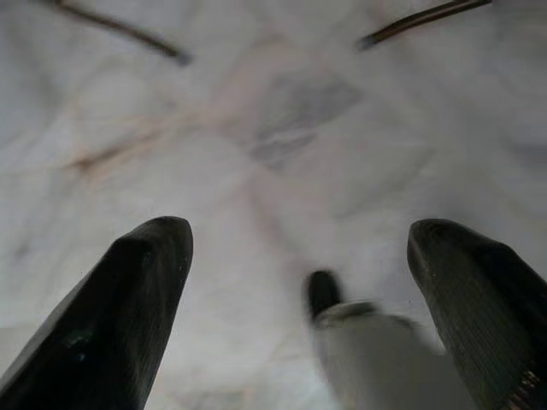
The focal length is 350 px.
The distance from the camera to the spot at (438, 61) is 810mm.
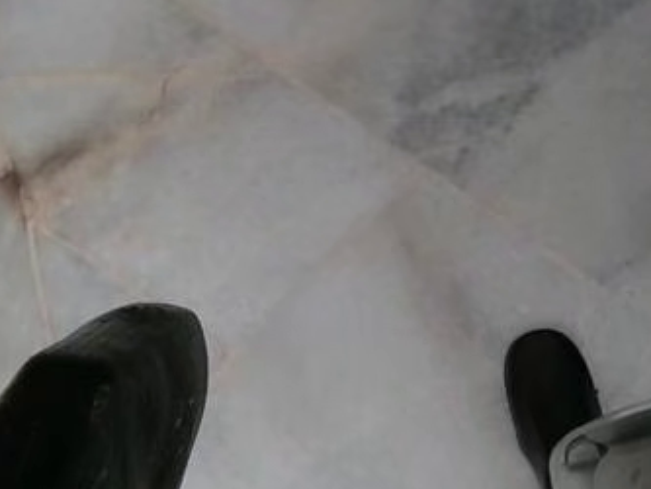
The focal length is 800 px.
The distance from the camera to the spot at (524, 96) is 681mm.
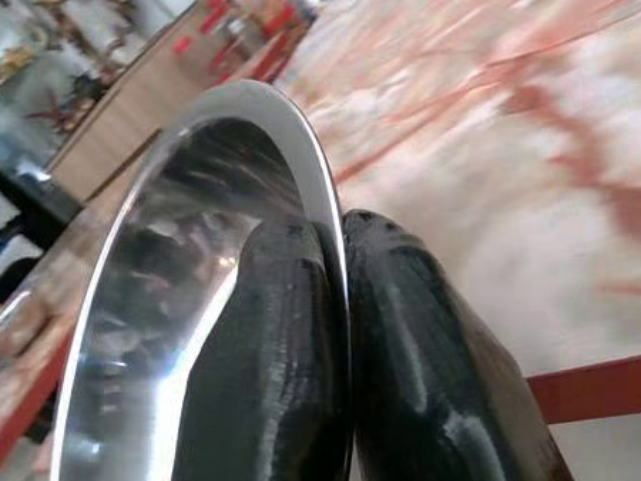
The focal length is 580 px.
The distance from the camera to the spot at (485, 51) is 309mm.
